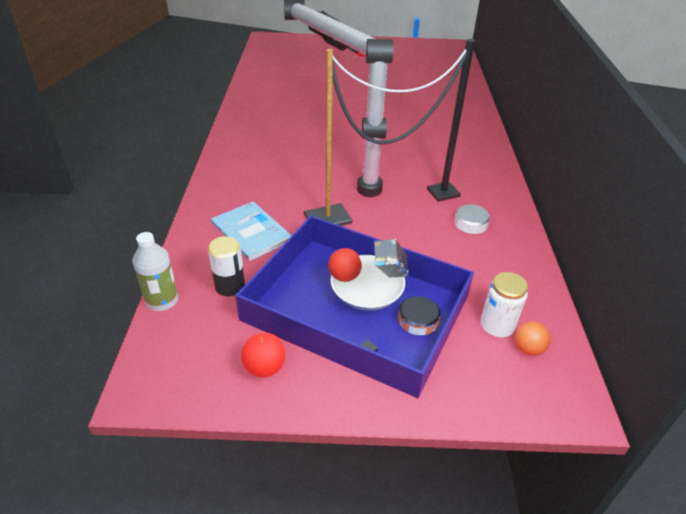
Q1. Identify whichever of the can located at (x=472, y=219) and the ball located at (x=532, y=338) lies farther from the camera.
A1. can

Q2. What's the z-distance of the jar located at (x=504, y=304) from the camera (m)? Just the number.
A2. 1.06

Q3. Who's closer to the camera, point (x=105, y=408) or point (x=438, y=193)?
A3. point (x=105, y=408)

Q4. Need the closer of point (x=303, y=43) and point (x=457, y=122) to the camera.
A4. point (x=457, y=122)

